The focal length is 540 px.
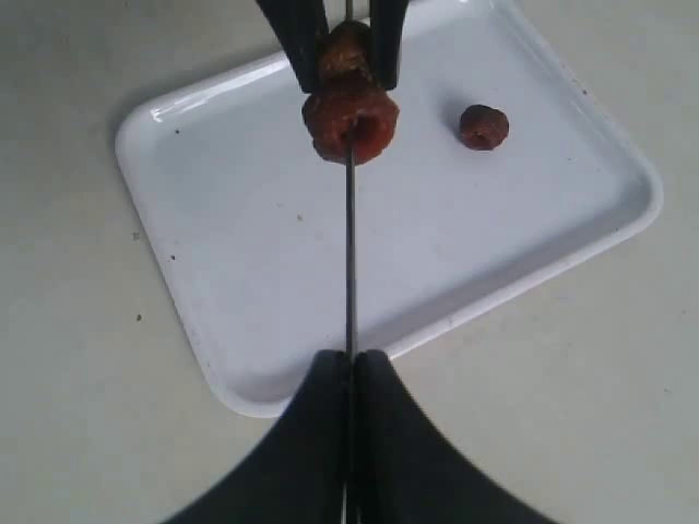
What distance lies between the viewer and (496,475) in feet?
0.796

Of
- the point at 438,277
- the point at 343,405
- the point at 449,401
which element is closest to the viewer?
the point at 343,405

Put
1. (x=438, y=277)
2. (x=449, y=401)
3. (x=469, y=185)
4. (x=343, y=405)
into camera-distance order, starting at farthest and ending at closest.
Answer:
1. (x=469, y=185)
2. (x=438, y=277)
3. (x=449, y=401)
4. (x=343, y=405)

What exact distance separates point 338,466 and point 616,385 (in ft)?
0.746

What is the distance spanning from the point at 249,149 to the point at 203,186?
0.112 feet

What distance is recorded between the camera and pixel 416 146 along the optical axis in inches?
12.29

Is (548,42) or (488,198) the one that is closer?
(488,198)

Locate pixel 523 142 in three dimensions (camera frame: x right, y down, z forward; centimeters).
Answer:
(10.2, -5.7, 31.4)

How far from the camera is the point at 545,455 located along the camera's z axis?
0.246m

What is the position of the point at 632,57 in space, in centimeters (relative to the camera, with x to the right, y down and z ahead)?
(18.0, -11.6, 34.2)

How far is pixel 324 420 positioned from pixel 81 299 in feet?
0.749

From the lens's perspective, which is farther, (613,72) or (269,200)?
(613,72)

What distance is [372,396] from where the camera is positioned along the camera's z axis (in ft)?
0.307

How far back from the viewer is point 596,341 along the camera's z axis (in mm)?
268

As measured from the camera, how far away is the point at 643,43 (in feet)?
1.139

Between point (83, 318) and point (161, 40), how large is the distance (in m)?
0.181

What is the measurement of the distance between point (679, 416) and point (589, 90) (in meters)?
0.190

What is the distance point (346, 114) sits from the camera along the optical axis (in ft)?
0.428

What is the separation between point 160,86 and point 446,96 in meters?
0.173

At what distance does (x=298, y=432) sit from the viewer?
0.082 m

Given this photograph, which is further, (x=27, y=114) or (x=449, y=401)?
(x=27, y=114)

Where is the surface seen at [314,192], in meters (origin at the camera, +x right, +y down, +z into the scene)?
(-0.019, -0.027, 0.299)

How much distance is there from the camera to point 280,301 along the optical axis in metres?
0.273
